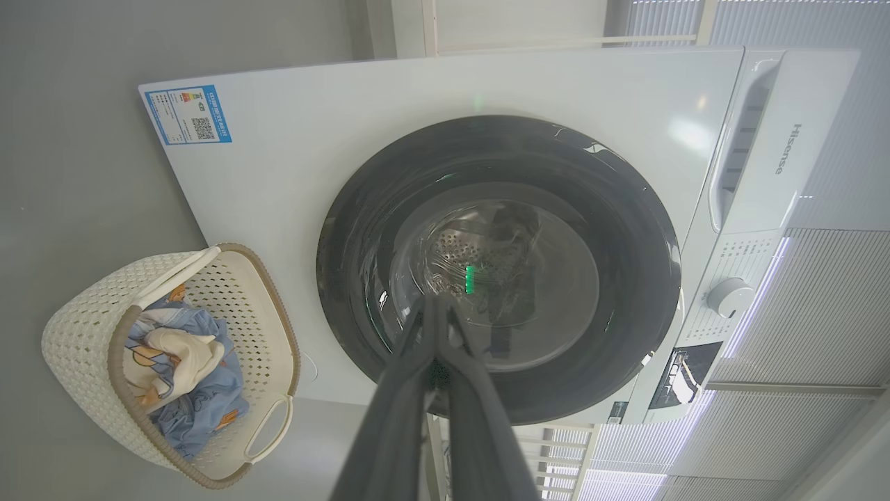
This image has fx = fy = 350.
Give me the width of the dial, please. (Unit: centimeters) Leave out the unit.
5.0
